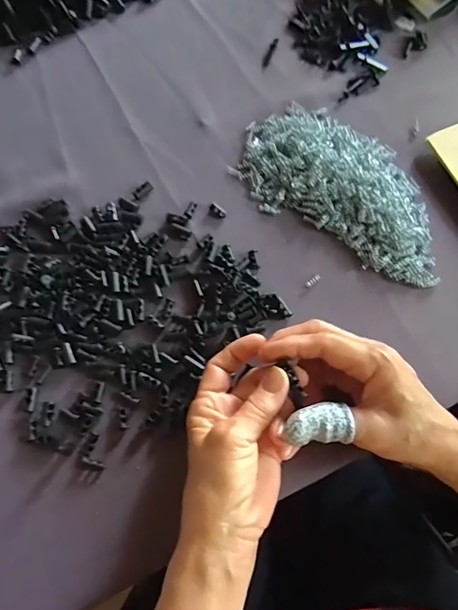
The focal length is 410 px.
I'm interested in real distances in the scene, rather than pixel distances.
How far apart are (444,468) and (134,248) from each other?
0.279 m

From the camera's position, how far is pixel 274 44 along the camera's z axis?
1.418 feet

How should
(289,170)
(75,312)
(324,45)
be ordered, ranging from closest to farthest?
1. (75,312)
2. (289,170)
3. (324,45)

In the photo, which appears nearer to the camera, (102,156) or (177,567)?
(177,567)

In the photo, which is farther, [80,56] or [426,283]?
[80,56]

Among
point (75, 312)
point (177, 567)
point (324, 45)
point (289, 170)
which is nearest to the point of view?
point (177, 567)

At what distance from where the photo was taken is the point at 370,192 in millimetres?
348

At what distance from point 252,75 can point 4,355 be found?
0.354 m

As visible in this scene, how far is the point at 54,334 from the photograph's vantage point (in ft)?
1.066

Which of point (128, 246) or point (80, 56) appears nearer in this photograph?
point (128, 246)

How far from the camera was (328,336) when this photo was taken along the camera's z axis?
264 millimetres

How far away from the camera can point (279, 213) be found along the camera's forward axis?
362 mm

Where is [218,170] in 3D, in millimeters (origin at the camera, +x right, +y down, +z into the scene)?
(-10, -125, 380)

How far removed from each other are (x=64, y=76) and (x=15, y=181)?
13.2 cm

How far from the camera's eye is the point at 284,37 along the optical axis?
0.436 m

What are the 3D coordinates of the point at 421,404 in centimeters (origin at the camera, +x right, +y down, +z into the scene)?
(11.8, 6.1, 25.1)

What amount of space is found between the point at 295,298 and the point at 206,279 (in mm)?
74

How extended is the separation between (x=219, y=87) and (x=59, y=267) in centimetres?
24.1

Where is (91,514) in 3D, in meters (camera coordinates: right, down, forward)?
(-0.097, 0.147, 0.287)

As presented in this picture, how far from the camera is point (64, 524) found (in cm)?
28.4

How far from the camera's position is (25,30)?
0.435 m

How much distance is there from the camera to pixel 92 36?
0.442 meters
